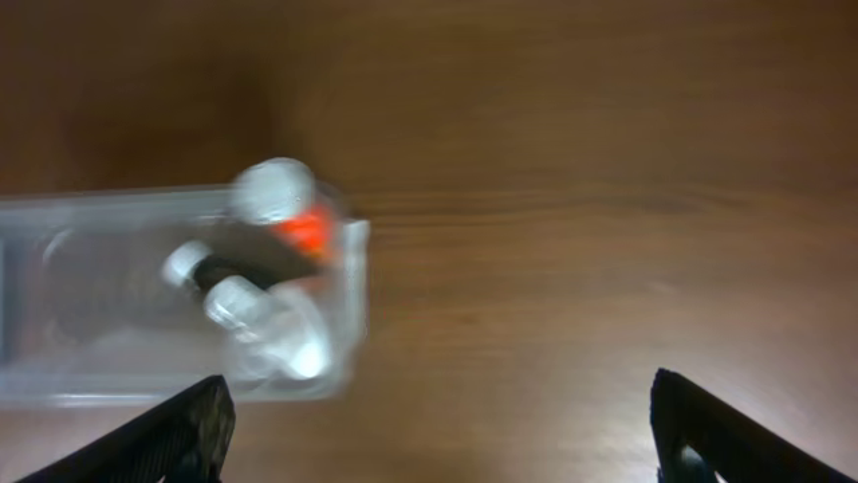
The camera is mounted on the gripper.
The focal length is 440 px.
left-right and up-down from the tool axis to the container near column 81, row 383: left: 31.0 centimetres / down: 20.5 centimetres
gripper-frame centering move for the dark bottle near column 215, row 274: left: 16.9 centimetres / down: 9.7 centimetres
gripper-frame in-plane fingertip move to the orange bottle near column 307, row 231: left: 7.1 centimetres / down: 3.2 centimetres
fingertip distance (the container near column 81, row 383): 43.4 centimetres
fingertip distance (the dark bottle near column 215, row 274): 30.1 centimetres
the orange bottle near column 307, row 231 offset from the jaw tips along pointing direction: 16.7 centimetres
